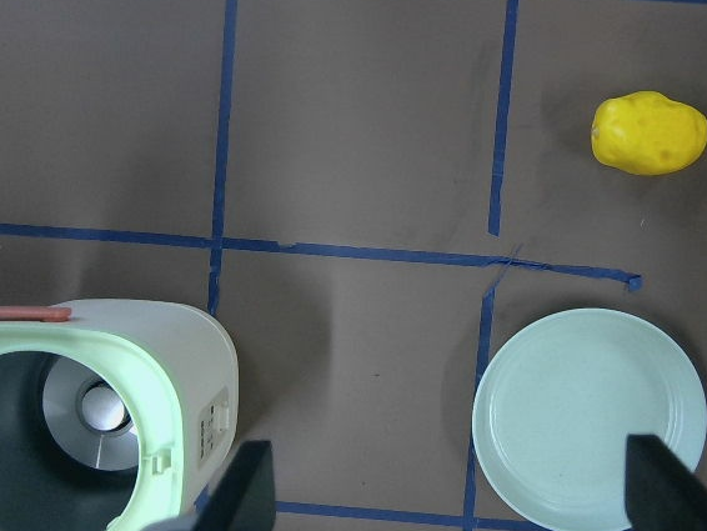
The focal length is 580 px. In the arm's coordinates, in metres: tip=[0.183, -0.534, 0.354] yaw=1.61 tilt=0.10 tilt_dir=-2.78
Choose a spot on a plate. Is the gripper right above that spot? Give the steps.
Plate: pixel (587, 377)
Going straight down, the gripper lands at: (430, 305)
Error right in the image ~ 0.138 m
Error up in the image ~ -0.065 m
Image right, in the arm's axes = (cos(yaw), sin(yaw)) = (cos(1.61), sin(1.61)) = (-0.039, 0.999)
Image up, in the arm's axes = (-sin(yaw), cos(yaw)) = (-0.999, -0.039)
Move = error right * image right + error up * image up = 0.138 * (-0.039, 0.999) + (-0.065) * (-0.999, -0.039) = (0.060, 0.140) m
Target = tip + move = (0.183, -0.534) + (0.060, 0.140) = (0.243, -0.394) m
Distance to move = sqrt(0.060**2 + 0.140**2) = 0.152 m
Lined up (within 0.02 m)? 0.152 >= 0.02, so no
